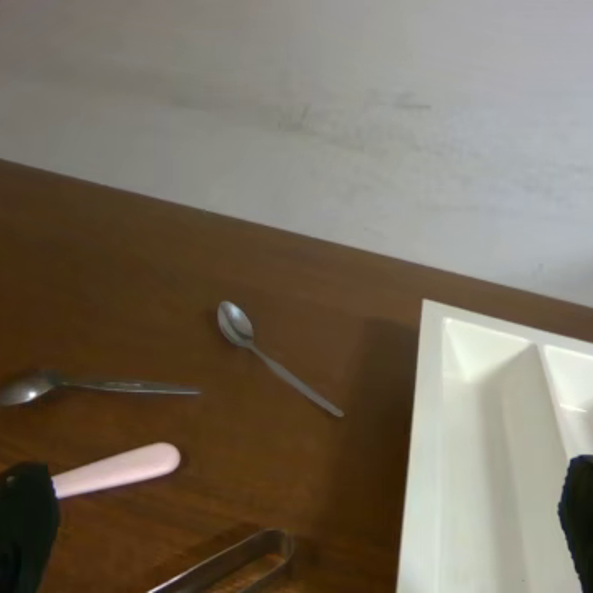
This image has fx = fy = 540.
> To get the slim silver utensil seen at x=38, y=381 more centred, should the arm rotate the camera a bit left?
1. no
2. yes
2
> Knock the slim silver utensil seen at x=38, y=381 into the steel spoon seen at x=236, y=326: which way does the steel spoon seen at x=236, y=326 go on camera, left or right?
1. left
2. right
2
